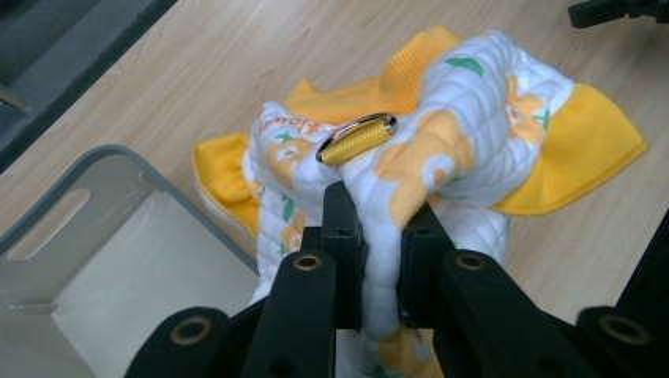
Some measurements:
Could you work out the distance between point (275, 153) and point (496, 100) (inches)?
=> Going straight from point (275, 153) to point (496, 100) covers 3.1 in.
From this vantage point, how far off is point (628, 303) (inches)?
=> The photo places point (628, 303) at a depth of 11.2 in.
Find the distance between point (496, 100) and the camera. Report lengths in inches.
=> From the viewpoint of this photo, point (496, 100) is 4.0 in away.
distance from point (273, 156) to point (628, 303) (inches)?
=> The distance separating point (273, 156) and point (628, 303) is roughly 13.0 in.
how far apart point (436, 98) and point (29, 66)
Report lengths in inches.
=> Straight-line distance, point (436, 98) to point (29, 66): 65.2 in.
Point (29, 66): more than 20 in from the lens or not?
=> yes
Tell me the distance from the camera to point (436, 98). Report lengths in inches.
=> The distance from the camera to point (436, 98) is 3.7 in.
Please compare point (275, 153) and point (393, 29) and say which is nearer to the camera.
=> Of the two, point (275, 153) and point (393, 29), the one nearest the camera is point (275, 153).
